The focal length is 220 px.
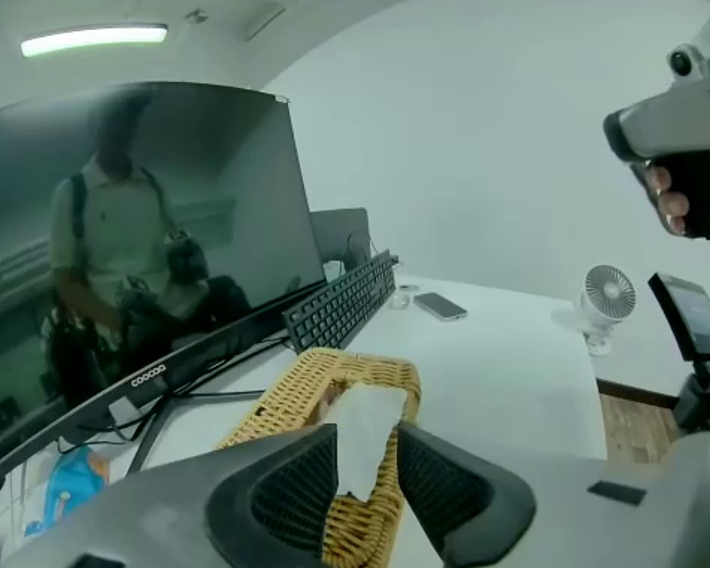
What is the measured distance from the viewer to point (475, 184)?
58.7cm

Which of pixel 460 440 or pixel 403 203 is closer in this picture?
pixel 460 440

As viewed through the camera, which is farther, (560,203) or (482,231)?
(482,231)

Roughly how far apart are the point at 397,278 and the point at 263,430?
2.368 ft

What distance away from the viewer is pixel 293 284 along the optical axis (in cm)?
35.8

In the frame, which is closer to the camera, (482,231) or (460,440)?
(460,440)

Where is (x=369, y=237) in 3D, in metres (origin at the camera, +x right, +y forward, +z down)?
(0.041, 0.657, -0.136)

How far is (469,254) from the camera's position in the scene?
65.8cm

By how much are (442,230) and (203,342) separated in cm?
69.3

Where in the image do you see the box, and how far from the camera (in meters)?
(315, 389), 0.181 meters

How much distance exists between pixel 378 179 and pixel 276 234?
582mm

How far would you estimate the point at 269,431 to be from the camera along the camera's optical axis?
0.139 m

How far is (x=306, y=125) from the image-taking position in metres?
0.925

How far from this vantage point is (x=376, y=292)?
55.4cm

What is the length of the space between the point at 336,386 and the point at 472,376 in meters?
0.226

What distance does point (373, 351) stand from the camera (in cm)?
39.3

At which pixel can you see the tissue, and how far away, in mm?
(369, 415), 130 mm

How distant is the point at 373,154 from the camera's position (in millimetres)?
770

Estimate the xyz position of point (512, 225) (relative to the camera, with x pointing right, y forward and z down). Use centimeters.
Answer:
(43.6, 55.1, -17.4)
